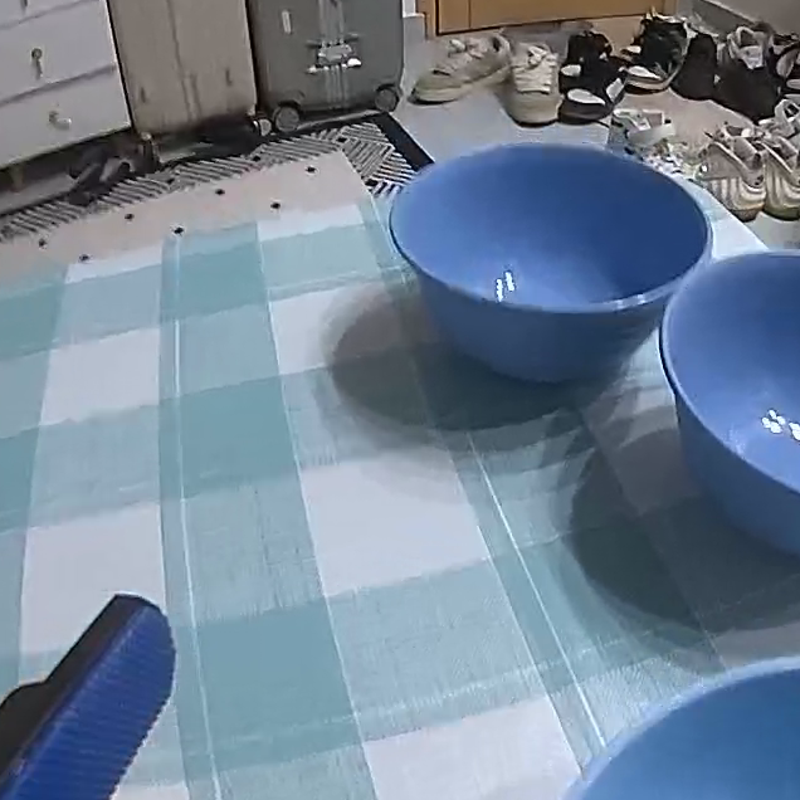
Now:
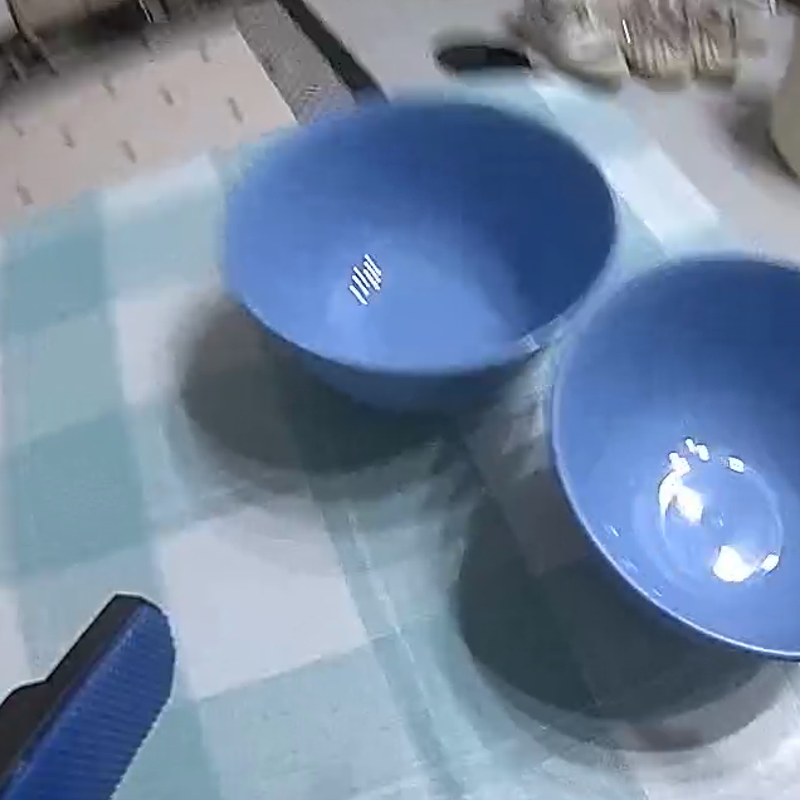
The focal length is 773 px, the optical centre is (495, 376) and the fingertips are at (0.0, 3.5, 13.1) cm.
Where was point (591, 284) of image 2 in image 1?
[692, 265]
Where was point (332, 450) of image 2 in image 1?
[462, 413]
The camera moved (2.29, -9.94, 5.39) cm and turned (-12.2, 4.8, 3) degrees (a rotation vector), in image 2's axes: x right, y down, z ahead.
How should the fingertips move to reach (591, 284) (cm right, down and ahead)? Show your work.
Same point in image 1: (692, 265)
Lens distortion: small
With the camera's turn undone = (692, 265) rotated by (12.2, -4.8, -3) degrees = (623, 83)
Parallax in y = 83 − 284 = -201 px
Pixels from centre = 83 − 376 = -293 px
Depth = (focal length × move down − pixels from centre × move ahead) / parallax = (773 × (-9.94) − (-293) × 5.39) / (-201) = (-7683.62 − (-1579.27)) / (-201) = -6104.35 / (-201) = 30.4 cm
Right of the camera = (x − centre x) × depth / focal length = (591 − 495) × 30.4 / 773 = 3.8 cm
Down from the camera = (y − centre y) × depth / focal length = (284 − 376) × 30.4 / 773 = -3.6 cm
From the fingertips = (right, down, depth) − fingertips = (3.8, -3.6, 30.4) − (0.0, 3.5, 13.1) = (3.8, -7.1, 17.3) cm
If I closed now, would that point be between the fingertips? no
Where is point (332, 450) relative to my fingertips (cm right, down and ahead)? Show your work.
Same point in image 1: (462, 413)
Lens distortion: small
With the camera's turn undone = (462, 413) rotated by (12.2, -4.8, -3) degrees = (393, 250)
Parallax in y = 250 − 450 = -200 px
Pixels from centre = 250 − 376 = -126 px
Depth = (focal length × move down − pixels from centre × move ahead) / parallax = (773 × (-9.94) − (-126) × 5.39) / (-200) = (-7683.62 − (-679.14)) / (-200) = -7004.48 / (-200) = 35.0 cm
Right of the camera = (x − centre x) × depth / focal length = (332 − 495) × 35.0 / 773 = -7.4 cm
Down from the camera = (y − centre y) × depth / focal length = (450 − 376) × 35.0 / 773 = 3.4 cm
From the fingertips = (right, down, depth) − fingertips = (-7.4, 3.4, 35.0) − (0.0, 3.5, 13.1) = (-7.4, -0.1, 21.9) cm
If I closed now, would that point be between the fingertips? no
